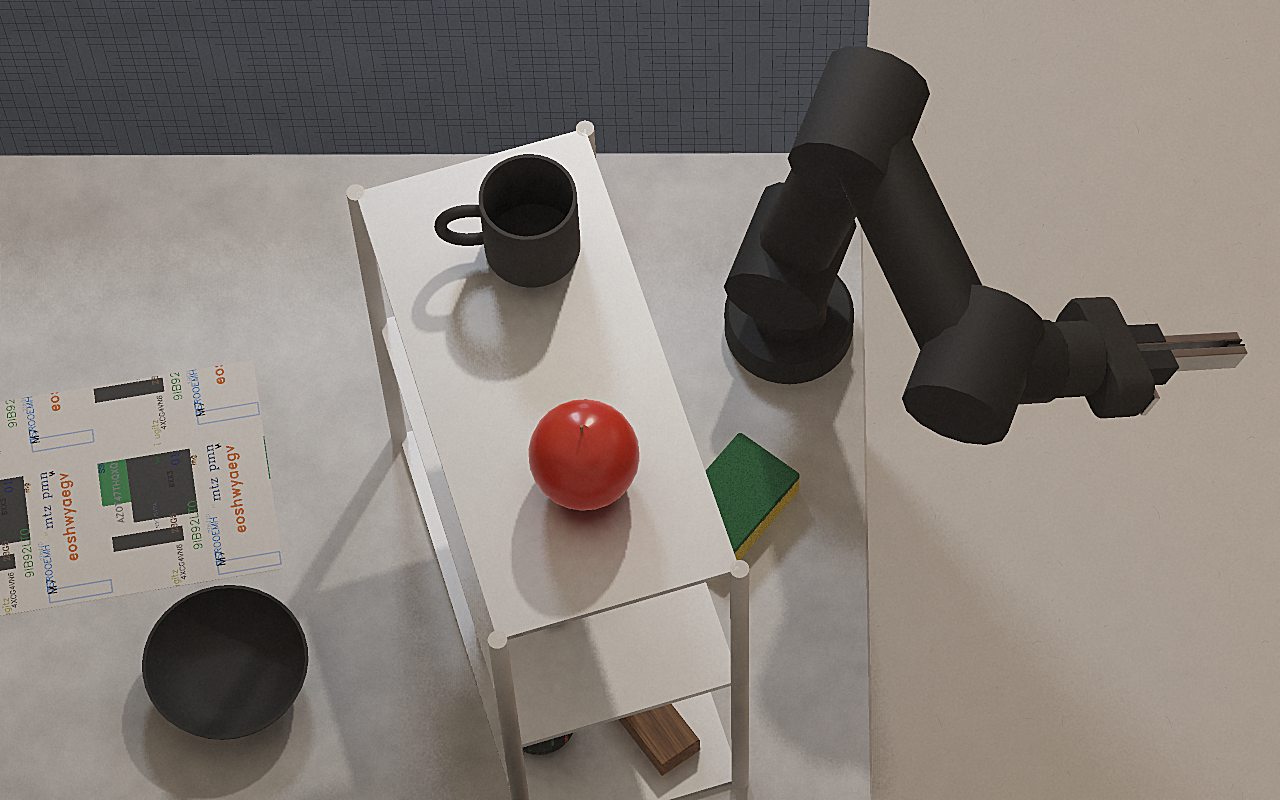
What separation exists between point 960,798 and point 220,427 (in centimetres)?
116.9

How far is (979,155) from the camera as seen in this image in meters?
4.697

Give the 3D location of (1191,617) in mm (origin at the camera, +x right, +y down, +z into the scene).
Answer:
(622, 245, 4421)

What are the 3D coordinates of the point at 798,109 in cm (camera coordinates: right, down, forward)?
(15.7, -28.8, 387.9)

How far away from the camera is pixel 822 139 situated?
313.8 cm

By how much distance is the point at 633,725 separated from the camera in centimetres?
334.7

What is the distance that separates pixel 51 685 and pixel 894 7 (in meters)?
1.767

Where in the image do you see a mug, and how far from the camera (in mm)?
(523,221), 3093 mm

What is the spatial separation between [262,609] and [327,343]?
280 millimetres

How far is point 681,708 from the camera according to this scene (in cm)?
337.9

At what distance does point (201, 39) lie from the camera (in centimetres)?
377.4

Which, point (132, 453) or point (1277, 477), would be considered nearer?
point (132, 453)

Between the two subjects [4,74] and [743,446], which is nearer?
[743,446]

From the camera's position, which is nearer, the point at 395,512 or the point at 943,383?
the point at 943,383

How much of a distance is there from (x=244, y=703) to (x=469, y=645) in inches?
7.91

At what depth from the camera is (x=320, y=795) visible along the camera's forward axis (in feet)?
11.017

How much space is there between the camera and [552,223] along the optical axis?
10.142ft

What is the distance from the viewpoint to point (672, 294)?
3.568 m
